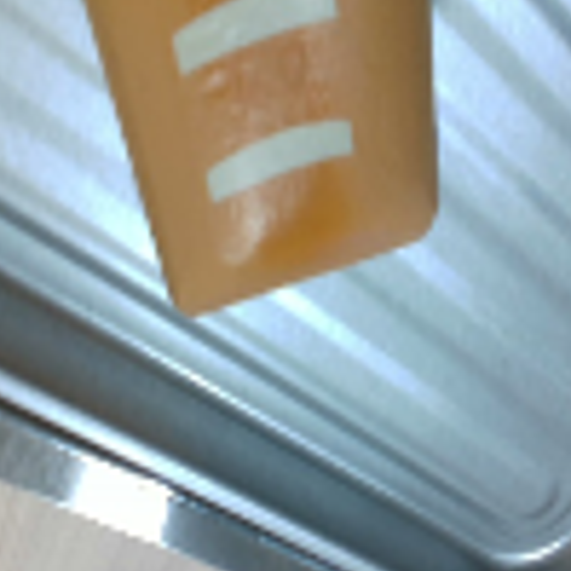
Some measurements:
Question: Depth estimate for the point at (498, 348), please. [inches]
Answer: Approximately 6.6 in.

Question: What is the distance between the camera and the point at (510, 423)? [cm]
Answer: Somewhere near 17.8 cm.

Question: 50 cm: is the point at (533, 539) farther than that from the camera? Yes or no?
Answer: no

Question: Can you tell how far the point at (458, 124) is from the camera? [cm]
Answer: The depth is 14.4 cm.

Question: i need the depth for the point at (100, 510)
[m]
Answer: The point at (100, 510) sits about 0.228 m away.

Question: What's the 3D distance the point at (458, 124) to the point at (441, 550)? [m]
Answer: Around 0.089 m, point to point.

